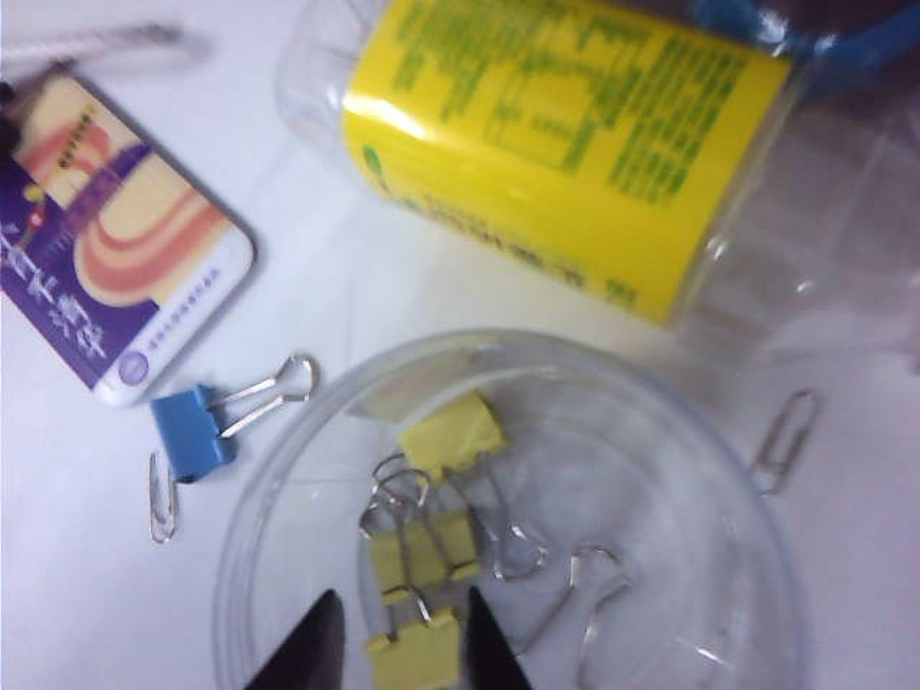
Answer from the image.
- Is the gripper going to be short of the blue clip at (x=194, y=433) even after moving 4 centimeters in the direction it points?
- Yes.
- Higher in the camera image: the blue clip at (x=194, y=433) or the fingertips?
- The blue clip at (x=194, y=433).
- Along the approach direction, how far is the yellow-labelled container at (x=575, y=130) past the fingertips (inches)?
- 2.8 inches.
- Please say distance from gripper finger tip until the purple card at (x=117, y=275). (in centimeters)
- 16.7 centimeters.
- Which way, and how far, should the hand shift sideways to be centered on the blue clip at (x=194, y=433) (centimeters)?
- Left 7.3 centimeters.
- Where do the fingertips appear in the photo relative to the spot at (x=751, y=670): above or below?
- Above.
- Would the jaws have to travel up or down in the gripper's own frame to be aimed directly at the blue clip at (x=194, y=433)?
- Down.
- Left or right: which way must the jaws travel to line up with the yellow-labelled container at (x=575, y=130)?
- Right.
